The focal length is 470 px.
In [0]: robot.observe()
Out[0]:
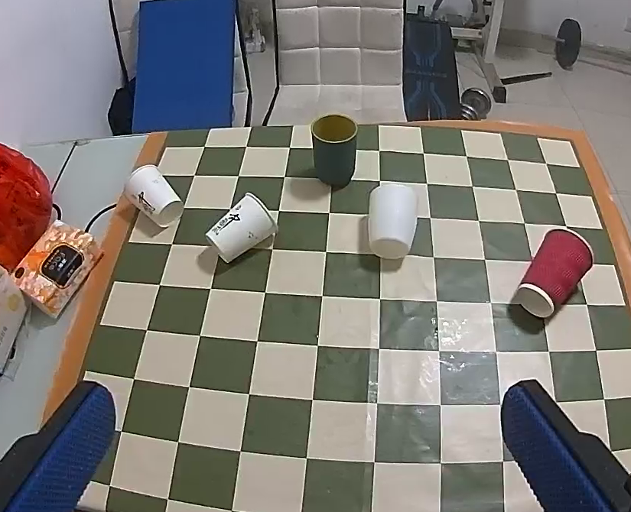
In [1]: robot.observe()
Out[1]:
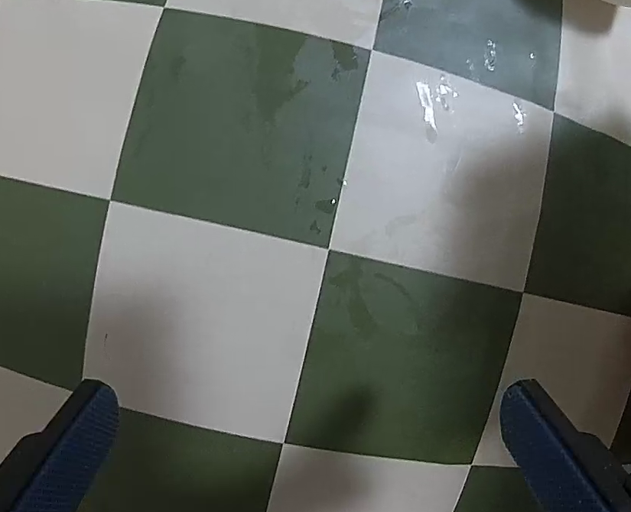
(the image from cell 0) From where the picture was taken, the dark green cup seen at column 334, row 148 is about 69.9cm away.
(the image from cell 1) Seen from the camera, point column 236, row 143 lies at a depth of 16.0cm.
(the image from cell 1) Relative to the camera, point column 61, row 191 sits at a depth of 15.4cm.
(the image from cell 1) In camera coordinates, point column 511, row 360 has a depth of 17.5cm.
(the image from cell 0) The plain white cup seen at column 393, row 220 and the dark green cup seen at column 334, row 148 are 14.8cm apart.
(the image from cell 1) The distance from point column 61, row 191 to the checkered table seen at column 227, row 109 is 6.9cm.
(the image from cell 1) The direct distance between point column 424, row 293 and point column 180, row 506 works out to 13.0cm.
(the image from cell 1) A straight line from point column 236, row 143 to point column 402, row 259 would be 7.2cm long.
